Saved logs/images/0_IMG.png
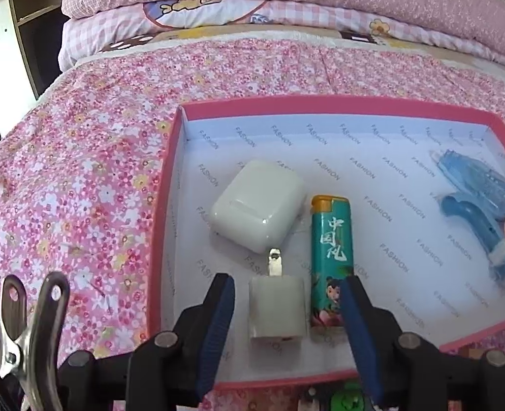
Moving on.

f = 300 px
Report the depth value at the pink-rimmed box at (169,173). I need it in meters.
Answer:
0.172 meters
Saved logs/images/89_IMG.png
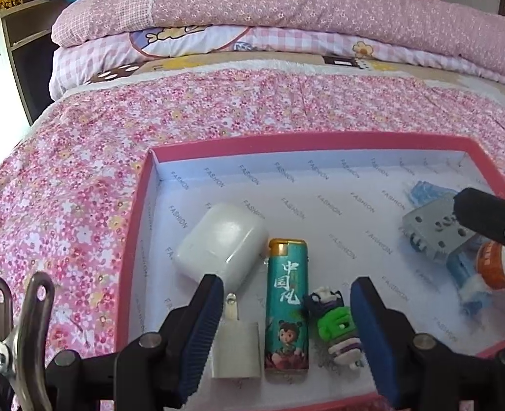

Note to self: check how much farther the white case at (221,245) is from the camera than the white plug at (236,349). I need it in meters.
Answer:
0.039 meters
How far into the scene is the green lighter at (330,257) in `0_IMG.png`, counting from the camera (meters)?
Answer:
0.152 meters
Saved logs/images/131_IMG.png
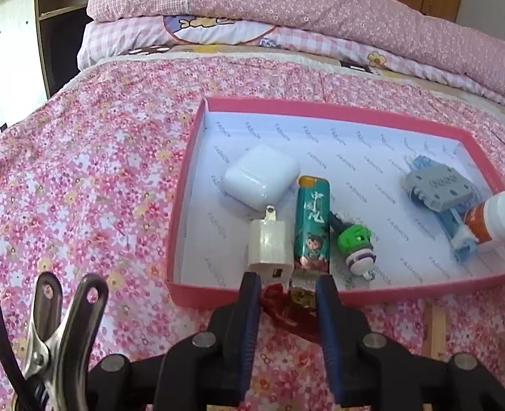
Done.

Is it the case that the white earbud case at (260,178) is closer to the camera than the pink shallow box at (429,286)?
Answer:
No
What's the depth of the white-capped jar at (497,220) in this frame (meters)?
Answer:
0.168 meters
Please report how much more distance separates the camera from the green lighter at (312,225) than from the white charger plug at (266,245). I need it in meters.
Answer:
0.026 meters
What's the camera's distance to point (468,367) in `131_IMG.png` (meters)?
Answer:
0.057 meters
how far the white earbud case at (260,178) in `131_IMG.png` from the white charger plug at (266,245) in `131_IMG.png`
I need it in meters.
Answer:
0.054 meters
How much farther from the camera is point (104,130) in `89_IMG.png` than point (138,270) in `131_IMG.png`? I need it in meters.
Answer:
0.154 meters
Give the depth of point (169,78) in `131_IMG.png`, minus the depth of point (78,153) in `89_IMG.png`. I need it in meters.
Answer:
0.115 meters
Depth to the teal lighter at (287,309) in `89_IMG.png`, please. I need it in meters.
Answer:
0.154 meters
